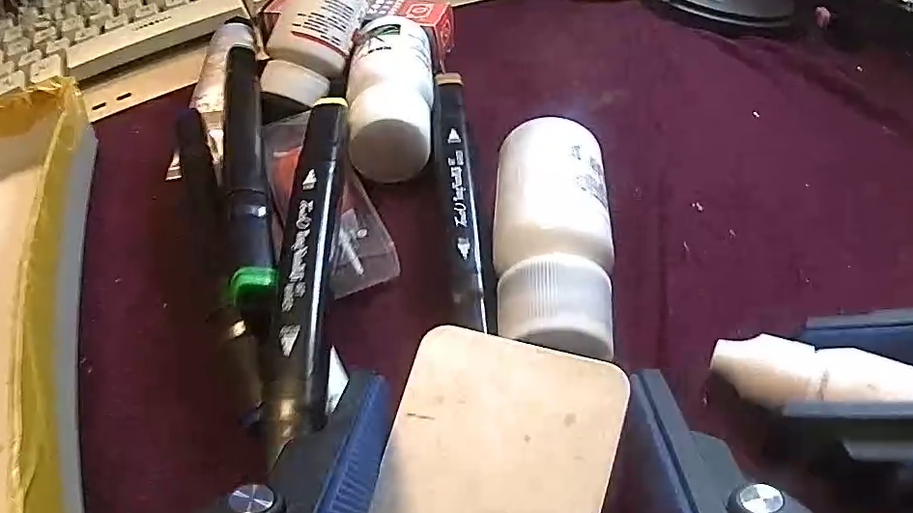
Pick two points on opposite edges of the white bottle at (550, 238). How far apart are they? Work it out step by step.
Actual size ≈ 3.3 cm
Opposite edges: (494, 238), (612, 238)
Size in pixels = 612 - 494 = 118 px
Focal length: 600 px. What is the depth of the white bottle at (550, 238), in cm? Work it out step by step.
Distance from the camera = focal length × actual size / size in pixels = 600 × 3.3 / 118 = 16.8 cm
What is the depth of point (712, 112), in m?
0.258
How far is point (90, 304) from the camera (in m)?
0.173
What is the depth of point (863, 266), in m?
0.193
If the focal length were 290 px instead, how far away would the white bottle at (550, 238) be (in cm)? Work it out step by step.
Distance from the camera = focal length × actual size / size in pixels = 290 × 3.3 / 118 = 8.1 cm
